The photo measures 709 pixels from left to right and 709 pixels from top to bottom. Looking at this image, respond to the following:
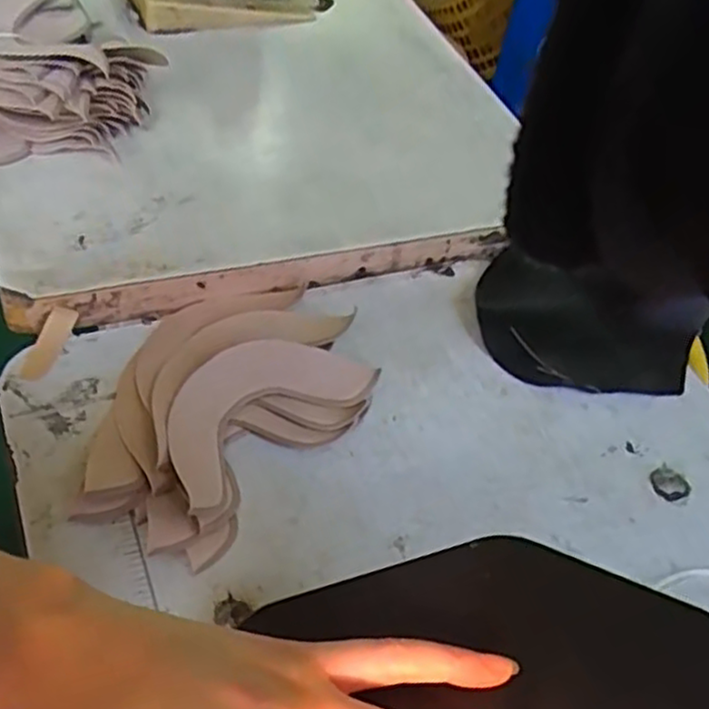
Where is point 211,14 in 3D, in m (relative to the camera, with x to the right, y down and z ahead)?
(-0.164, -0.374, 0.871)

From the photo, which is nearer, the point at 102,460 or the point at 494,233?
the point at 102,460

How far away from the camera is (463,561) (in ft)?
0.90

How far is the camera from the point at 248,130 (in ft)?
2.46

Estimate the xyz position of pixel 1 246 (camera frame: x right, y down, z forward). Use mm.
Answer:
(-296, -89, 598)

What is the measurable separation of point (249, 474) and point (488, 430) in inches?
7.35

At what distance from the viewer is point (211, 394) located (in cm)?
51.5

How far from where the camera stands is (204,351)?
0.55 m

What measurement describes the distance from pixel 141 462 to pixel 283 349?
0.470ft

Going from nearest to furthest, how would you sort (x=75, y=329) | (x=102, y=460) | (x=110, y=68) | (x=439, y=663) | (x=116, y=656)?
(x=116, y=656) < (x=439, y=663) < (x=102, y=460) < (x=75, y=329) < (x=110, y=68)

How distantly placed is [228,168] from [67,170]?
14.6 centimetres

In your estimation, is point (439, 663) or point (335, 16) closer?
point (439, 663)

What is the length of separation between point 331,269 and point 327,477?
8.25 inches

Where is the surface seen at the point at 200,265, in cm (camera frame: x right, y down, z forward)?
(-12.8, -7.0, 60.1)

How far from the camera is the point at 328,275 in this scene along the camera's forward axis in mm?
648

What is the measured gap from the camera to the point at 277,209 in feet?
2.25

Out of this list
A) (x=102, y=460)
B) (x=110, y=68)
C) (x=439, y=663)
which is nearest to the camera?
(x=439, y=663)

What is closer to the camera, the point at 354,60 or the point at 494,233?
the point at 494,233

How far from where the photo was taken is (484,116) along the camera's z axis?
768 millimetres

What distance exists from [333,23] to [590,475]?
0.64m

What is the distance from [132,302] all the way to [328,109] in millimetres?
326

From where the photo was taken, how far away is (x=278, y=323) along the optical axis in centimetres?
57.7

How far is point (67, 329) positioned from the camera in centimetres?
56.7
